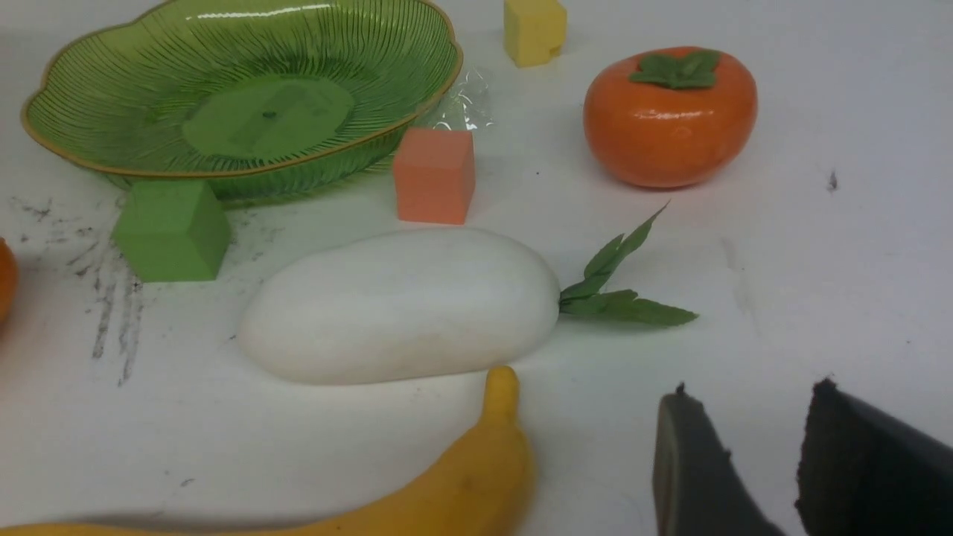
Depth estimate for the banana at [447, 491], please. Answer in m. 0.218 meters.
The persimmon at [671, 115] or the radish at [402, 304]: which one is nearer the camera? The radish.
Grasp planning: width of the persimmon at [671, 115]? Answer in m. 0.085 meters.
